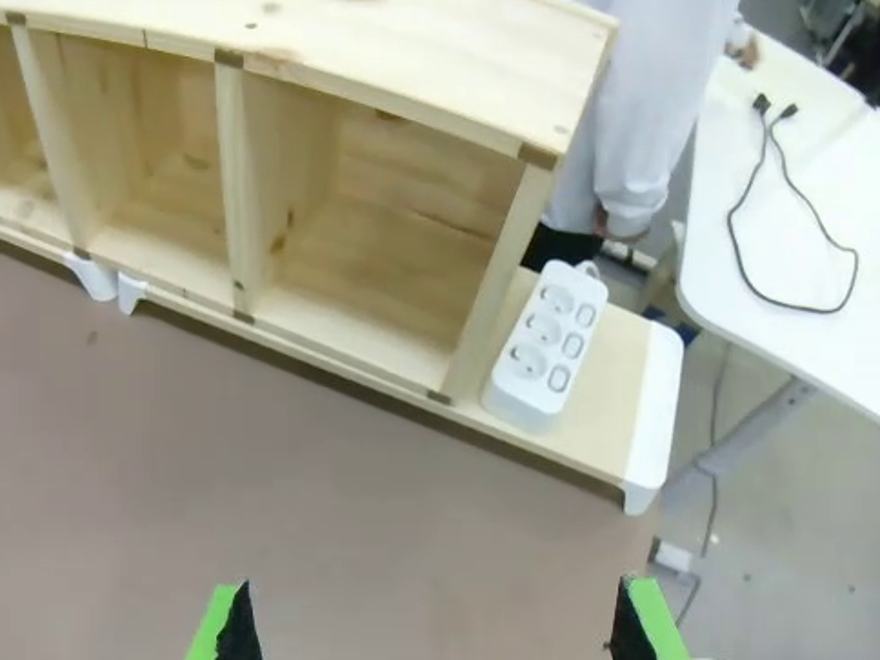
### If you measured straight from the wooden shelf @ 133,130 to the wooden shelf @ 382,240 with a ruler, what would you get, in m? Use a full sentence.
The estimated distance from the wooden shelf @ 382,240 to the wooden shelf @ 133,130 is 0.273 m.

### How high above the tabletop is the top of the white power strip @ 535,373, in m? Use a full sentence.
Measured up from the tabletop, the highest point of the white power strip @ 535,373 is at 0.096 m.

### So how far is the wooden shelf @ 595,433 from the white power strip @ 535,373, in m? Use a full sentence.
A straight line from the wooden shelf @ 595,433 to the white power strip @ 535,373 would be 0.085 m long.

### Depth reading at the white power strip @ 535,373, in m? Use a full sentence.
From the lens, the white power strip @ 535,373 is about 0.565 m away.

